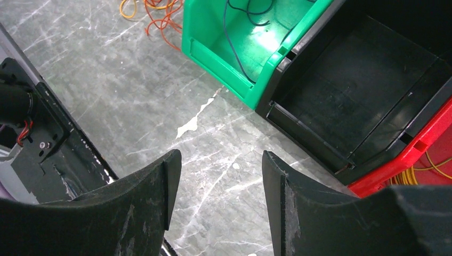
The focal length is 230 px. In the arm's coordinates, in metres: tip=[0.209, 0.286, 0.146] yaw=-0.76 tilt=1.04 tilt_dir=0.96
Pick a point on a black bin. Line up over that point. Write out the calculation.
Black bin: at (358, 89)
Spot straight below the gripper: (254, 159)
Error right in the image ≈ 0.119 m
Error up in the image ≈ 0.076 m
Image right, in the arm's axes = (cos(yaw), sin(yaw)) = (cos(-0.76), sin(-0.76)) = (0.725, -0.689)
Image up, in the arm's axes = (-sin(yaw), cos(yaw)) = (0.689, 0.725)
Move = error right · image right + error up · image up = 0.119 · (0.725, -0.689) + 0.076 · (0.689, 0.725) = (0.139, -0.027) m
New position = tip + move = (0.209, 0.286) + (0.139, -0.027) = (0.348, 0.259) m
Length of the move = √(0.139² + (-0.027)²) = 0.142 m
Lined up before moving (within 0.02 m)? 0.142 ≥ 0.02, so no
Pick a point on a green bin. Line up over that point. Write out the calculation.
Green bin: at (263, 42)
Spot straight below the gripper: (254, 159)
Error right in the image ≈ 0.014 m
Error up in the image ≈ 0.146 m
Image right, in the arm's axes = (cos(yaw), sin(yaw)) = (cos(-0.76), sin(-0.76)) = (0.725, -0.689)
Image up, in the arm's axes = (-sin(yaw), cos(yaw)) = (0.689, 0.725)
Move = error right · image right + error up · image up = 0.014 · (0.725, -0.689) + 0.146 · (0.689, 0.725) = (0.111, 0.096) m
New position = tip + move = (0.209, 0.286) + (0.111, 0.096) = (0.320, 0.382) m
Length of the move = √(0.111² + 0.096²) = 0.147 m
Lined up before moving (within 0.02 m)? 0.147 ≥ 0.02, so no
